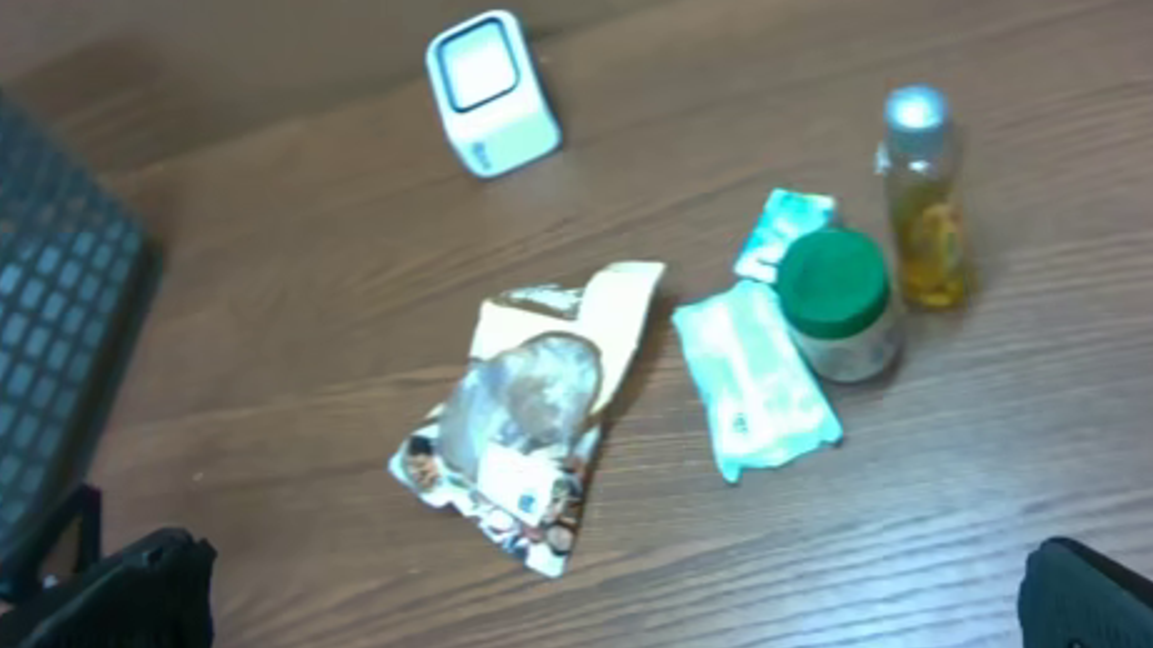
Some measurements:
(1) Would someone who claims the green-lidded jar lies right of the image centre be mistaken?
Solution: No
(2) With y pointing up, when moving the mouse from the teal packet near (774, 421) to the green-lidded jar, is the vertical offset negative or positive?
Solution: Positive
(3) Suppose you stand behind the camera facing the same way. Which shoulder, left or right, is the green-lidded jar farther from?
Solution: Left
